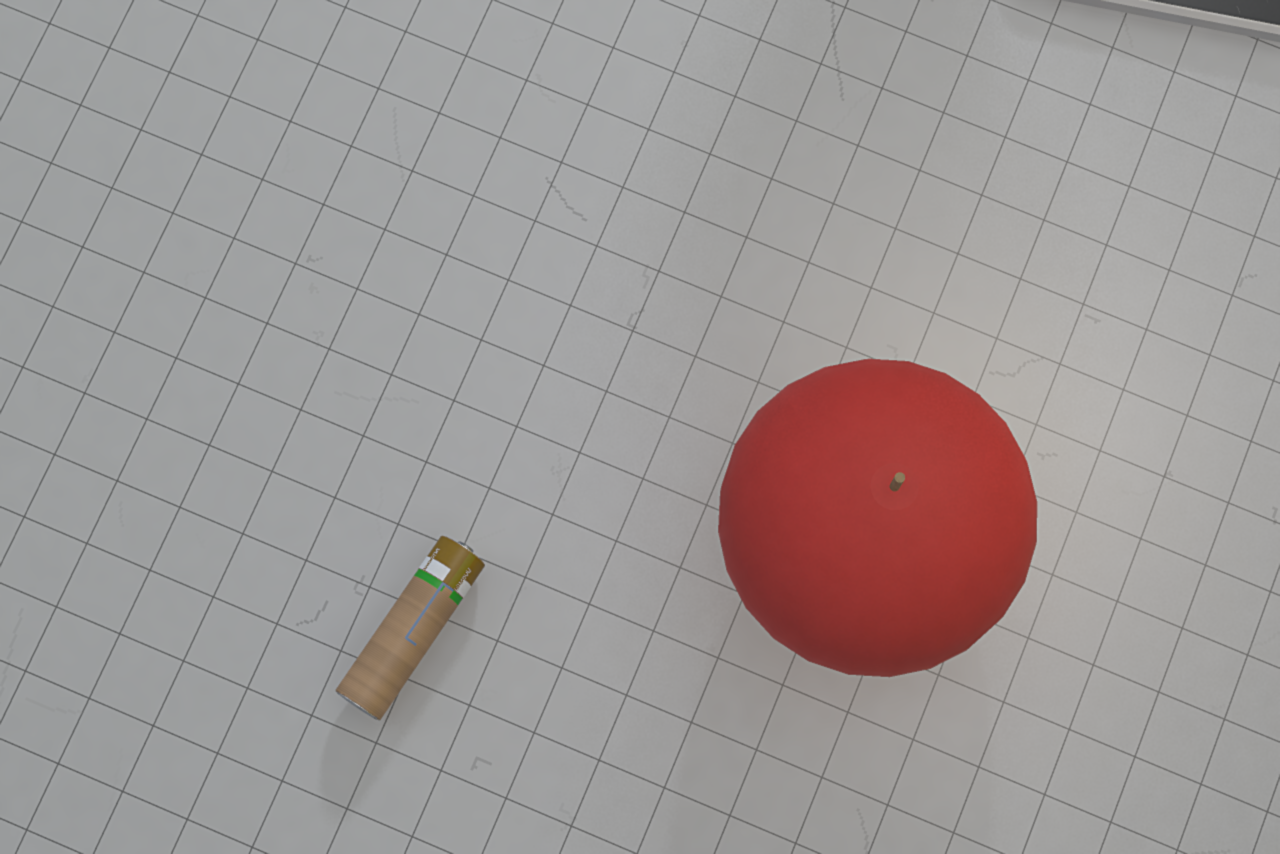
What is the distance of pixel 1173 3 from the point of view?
68.7 centimetres

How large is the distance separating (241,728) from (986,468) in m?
0.209

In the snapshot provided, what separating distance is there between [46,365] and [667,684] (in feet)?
0.627

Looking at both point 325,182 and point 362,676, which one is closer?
point 362,676

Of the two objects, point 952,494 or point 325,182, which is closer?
point 952,494

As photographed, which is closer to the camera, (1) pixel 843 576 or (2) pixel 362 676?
(1) pixel 843 576

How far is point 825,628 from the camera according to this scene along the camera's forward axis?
0.594 m

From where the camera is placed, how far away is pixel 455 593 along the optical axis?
640mm

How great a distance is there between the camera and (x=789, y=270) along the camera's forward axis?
0.675m

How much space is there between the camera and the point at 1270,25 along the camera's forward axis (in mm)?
687

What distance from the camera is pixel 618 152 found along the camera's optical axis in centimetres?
68.2

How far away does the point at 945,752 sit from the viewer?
2.116 ft

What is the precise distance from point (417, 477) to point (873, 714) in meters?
0.138

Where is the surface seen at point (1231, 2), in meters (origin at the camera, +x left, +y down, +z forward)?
(-0.168, -0.120, 0.688)

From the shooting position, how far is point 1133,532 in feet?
2.165

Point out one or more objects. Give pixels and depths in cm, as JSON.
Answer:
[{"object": "battery", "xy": [410, 627], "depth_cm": 63.6}]

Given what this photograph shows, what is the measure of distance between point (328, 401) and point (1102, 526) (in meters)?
0.214

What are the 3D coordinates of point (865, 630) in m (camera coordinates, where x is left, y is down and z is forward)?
(-0.055, 0.050, 0.591)
